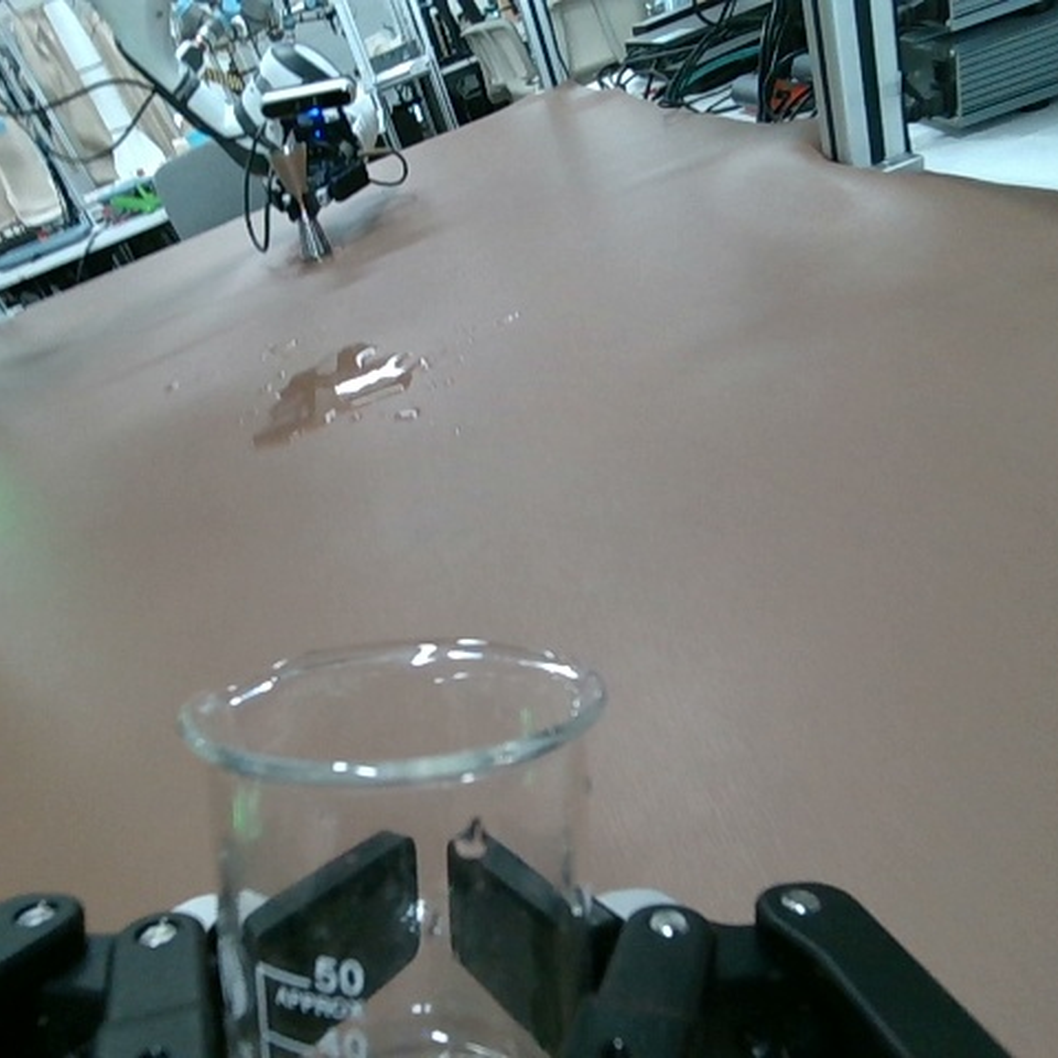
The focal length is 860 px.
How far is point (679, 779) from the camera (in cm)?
22.8
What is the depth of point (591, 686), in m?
0.207
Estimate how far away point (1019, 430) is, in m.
0.298
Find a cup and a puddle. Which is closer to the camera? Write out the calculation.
Cup: pixel (400, 783), depth ~ 9.3 cm
Puddle: pixel (322, 395), depth ~ 58.8 cm
Compare the depths: 9.3 < 58.8
Answer: cup
